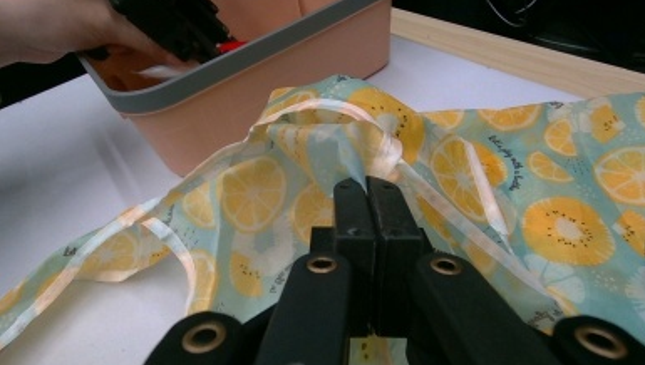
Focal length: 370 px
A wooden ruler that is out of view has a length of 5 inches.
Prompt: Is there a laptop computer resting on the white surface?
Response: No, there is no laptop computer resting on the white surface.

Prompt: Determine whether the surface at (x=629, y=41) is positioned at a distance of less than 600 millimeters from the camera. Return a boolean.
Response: false

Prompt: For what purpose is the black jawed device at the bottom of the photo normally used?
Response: It is a gripper, which is normally used for grasping and holding objects.

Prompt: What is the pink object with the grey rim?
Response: It is an open storage bin.

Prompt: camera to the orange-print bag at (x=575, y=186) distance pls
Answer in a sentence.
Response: It's roughly 235 millimeters from the lens.

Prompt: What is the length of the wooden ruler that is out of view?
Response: 5 inches

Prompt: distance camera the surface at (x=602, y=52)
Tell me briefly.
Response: About 1314 millimeters from the camera.

